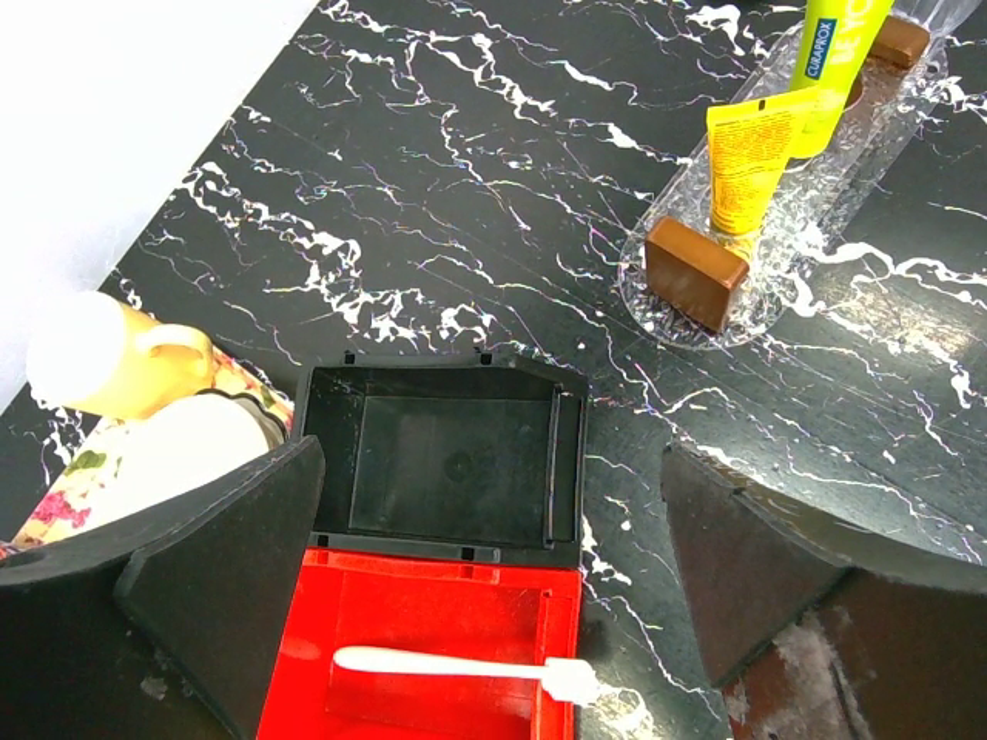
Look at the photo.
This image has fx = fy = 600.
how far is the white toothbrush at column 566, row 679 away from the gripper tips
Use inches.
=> approximately 9.2 inches
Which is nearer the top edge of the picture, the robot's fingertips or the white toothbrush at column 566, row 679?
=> the robot's fingertips
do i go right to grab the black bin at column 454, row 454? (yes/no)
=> no
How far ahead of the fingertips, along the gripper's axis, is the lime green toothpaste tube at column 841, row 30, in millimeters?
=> approximately 210 millimeters
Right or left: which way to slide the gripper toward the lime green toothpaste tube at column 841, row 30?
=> right
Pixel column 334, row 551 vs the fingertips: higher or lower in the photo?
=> lower
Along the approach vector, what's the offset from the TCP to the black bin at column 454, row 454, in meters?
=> approximately 0.152 meters
